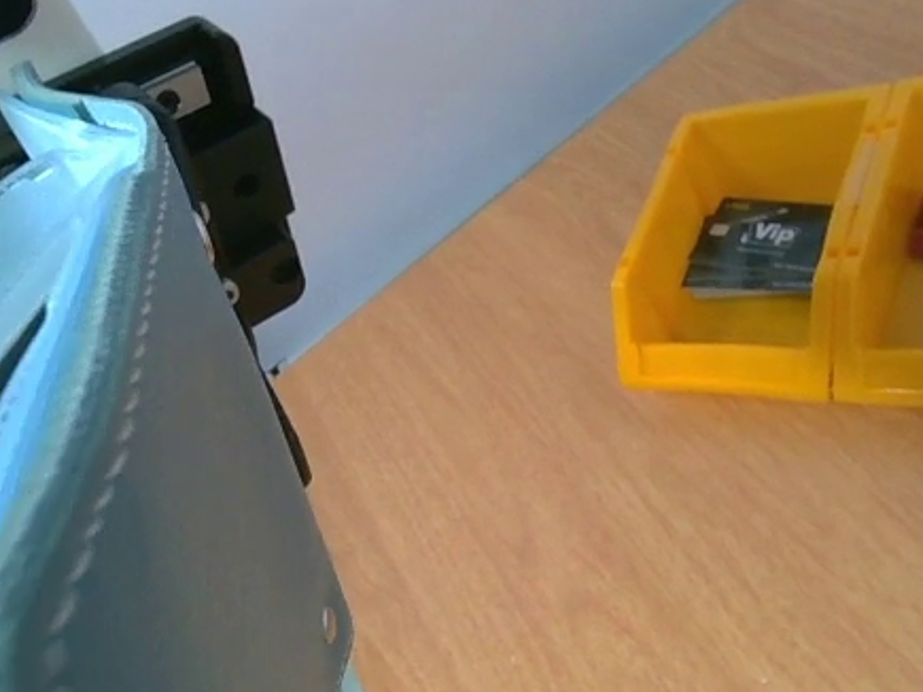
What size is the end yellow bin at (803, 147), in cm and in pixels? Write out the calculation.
Real size ≈ 18.0 cm
Opposite edges: (710, 390), (767, 103)
Size in pixels = √((767 − 710)² + (390 − 103)²) = 293 px
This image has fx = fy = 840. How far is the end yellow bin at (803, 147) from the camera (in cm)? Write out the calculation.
Distance = focal length × real size / size in pixels = 840 × 18.0 / 293 = 51.6 cm
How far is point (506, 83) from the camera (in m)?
0.739
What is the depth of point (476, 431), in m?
0.598
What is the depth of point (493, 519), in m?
0.552
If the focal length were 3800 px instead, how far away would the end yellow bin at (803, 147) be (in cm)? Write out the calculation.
Distance = focal length × real size / size in pixels = 3800 × 18.0 / 293 = 233.4 cm
